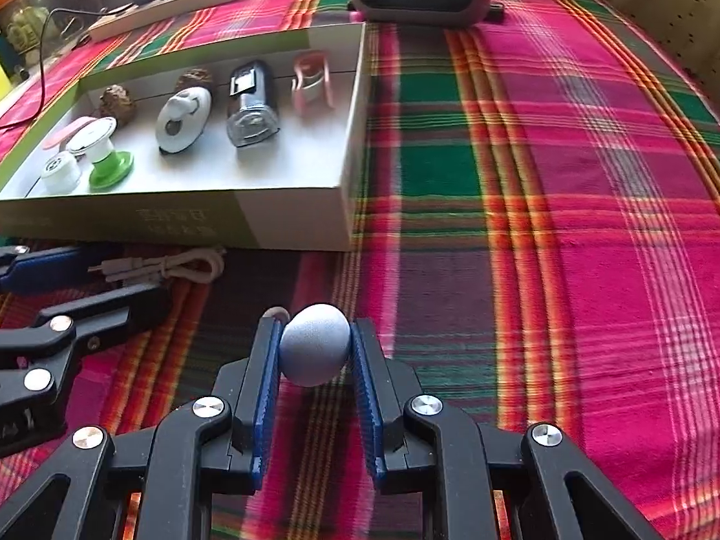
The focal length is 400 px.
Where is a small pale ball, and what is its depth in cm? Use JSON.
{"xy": [315, 345], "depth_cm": 10.8}
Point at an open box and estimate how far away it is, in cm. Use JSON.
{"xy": [287, 222], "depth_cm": 14.7}
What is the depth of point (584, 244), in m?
0.136
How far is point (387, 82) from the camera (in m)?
0.233
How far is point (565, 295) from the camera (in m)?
0.125
